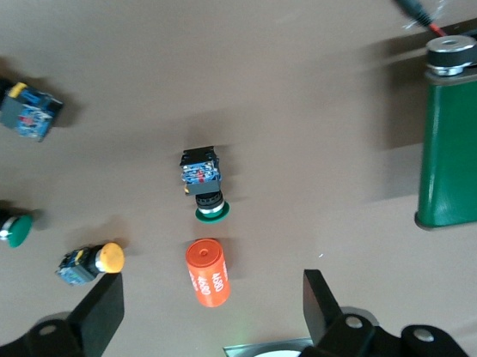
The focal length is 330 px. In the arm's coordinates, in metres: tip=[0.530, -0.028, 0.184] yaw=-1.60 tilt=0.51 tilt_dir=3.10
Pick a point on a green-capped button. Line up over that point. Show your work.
Green-capped button: pixel (204, 181)
Spot straight below the gripper: (224, 107)
Gap right in the picture ≈ -0.022 m
Gap up in the picture ≈ -0.068 m
Picture right, in the arm's axes = (cos(yaw), sin(yaw)) = (cos(-1.60), sin(-1.60)) = (-0.029, -1.000)
Picture up, in the arm's axes = (-sin(yaw), cos(yaw)) = (1.000, -0.029)
Move = gap right · picture right + gap up · picture up = -0.022 · (-0.029, -1.000) + (-0.068) · (1.000, -0.029) = (-0.067, 0.024) m
Goal = tip + move = (0.530, -0.028) + (-0.067, 0.024) = (0.463, -0.004) m
Length of the move = √((-0.067)² + 0.024²) = 0.071 m
Lined up to begin with (within 0.02 m)? 0.071 ≥ 0.02, so no
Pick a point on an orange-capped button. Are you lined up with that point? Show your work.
Orange-capped button: pixel (91, 262)
Spot straight below the gripper: (224, 107)
Gap right in the picture ≈ -0.172 m
Gap up in the picture ≈ -0.195 m
Picture right, in the arm's axes = (cos(yaw), sin(yaw)) = (cos(-1.60), sin(-1.60)) = (-0.029, -1.000)
Picture up, in the arm's axes = (-sin(yaw), cos(yaw)) = (1.000, -0.029)
Move = gap right · picture right + gap up · picture up = -0.172 · (-0.029, -1.000) + (-0.195) · (1.000, -0.029) = (-0.190, 0.178) m
Goal = tip + move = (0.530, -0.028) + (-0.190, 0.178) = (0.340, 0.150) m
Length of the move = √((-0.190)² + 0.178²) = 0.260 m
Lined up (within 0.02 m)? 0.260 ≥ 0.02, so no
